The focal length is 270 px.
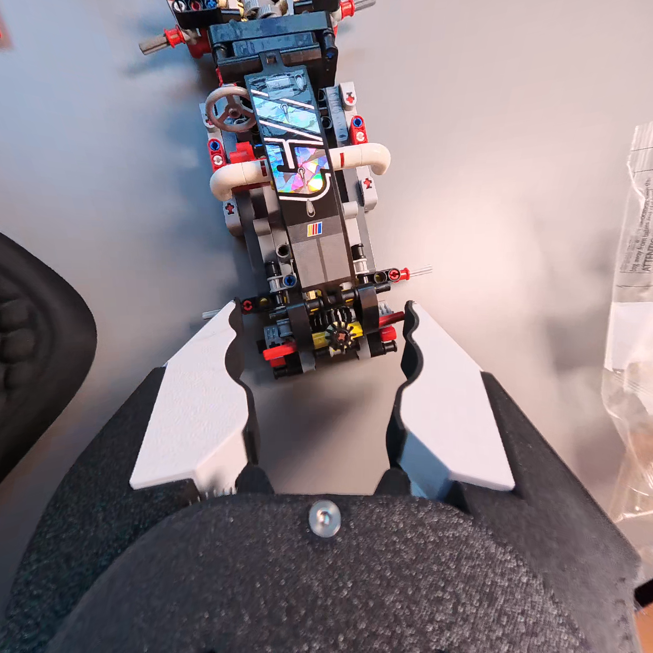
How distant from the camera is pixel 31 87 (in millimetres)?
157

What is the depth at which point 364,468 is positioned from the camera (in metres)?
0.18

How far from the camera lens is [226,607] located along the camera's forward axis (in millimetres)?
40

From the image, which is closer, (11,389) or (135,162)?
(11,389)

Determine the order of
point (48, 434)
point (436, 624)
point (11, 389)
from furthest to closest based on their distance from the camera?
point (48, 434) > point (11, 389) > point (436, 624)

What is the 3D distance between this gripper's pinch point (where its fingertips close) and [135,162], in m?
0.14

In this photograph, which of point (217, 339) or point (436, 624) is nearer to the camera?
point (436, 624)

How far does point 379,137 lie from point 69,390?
0.782 feet

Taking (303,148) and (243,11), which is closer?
(303,148)

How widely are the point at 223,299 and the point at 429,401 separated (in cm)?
13.6

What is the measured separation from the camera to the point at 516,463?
62 mm

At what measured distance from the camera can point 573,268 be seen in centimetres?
18.8

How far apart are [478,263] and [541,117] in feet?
0.35

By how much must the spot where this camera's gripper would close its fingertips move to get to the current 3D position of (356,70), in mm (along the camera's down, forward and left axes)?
(-148, 21, -19)

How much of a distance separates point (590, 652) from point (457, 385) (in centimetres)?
5.3

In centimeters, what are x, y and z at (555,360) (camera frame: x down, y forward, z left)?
(2.3, 18.8, -15.8)

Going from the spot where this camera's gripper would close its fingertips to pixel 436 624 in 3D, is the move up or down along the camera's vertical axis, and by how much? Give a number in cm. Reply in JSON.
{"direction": "down", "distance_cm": 5.6}

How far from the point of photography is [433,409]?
75 millimetres

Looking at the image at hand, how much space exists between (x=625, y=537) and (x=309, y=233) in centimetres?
29.6

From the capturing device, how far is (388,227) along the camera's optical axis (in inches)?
6.97

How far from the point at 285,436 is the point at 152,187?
17.2 centimetres

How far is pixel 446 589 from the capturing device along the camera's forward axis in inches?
1.64

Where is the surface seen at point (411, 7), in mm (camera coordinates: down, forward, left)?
(-204, 175, -54)

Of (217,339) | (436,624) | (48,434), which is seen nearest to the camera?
(436,624)

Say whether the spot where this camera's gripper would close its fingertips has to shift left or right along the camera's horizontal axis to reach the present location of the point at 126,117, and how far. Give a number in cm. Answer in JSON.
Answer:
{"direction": "left", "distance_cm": 11.9}

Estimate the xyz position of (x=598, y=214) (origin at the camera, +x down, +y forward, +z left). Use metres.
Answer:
(-0.077, 0.189, -0.187)

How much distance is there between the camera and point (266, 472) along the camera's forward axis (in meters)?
0.17
